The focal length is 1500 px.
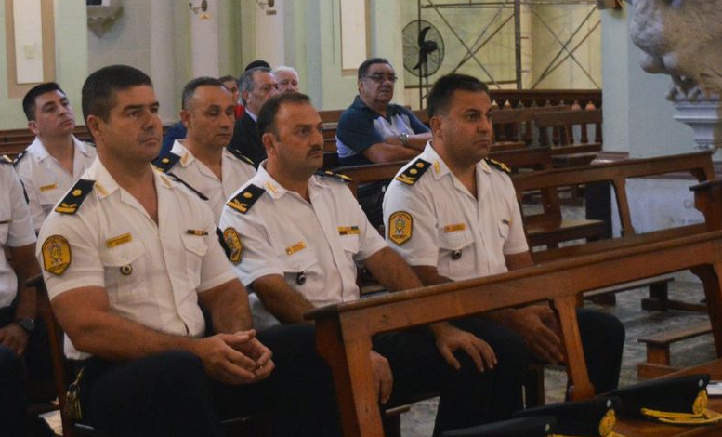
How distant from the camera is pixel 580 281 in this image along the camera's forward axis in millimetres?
3672

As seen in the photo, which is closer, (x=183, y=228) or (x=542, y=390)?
(x=183, y=228)

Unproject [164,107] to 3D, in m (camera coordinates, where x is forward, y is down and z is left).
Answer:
(15.21, -1.13, 2.00)

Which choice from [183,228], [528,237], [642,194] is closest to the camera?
[183,228]

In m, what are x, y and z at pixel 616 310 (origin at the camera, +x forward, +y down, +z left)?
(7.10, 0.43, -1.20)

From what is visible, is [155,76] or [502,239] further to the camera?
[155,76]

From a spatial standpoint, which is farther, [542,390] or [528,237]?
[528,237]

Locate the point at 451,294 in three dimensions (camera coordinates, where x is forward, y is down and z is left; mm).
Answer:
(3332, 167, -199)

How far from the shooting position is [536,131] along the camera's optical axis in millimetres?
12503

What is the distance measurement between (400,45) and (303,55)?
94 centimetres

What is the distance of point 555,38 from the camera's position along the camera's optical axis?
1655 centimetres

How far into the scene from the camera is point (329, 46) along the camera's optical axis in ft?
43.2

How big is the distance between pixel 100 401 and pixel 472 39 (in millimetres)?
13403

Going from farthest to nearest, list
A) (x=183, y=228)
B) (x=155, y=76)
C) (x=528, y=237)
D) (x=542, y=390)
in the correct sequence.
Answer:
(x=155, y=76), (x=528, y=237), (x=542, y=390), (x=183, y=228)

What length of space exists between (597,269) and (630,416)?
39 centimetres

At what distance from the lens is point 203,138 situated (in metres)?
5.12

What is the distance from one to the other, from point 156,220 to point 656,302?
3814 millimetres

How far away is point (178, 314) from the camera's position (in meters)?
3.64

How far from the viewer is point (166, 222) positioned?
3.64m

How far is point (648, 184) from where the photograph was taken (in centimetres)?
840

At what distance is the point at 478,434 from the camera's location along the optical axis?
10.2 ft

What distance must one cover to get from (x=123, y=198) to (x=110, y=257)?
148 millimetres

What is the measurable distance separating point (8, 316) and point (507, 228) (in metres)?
1.50
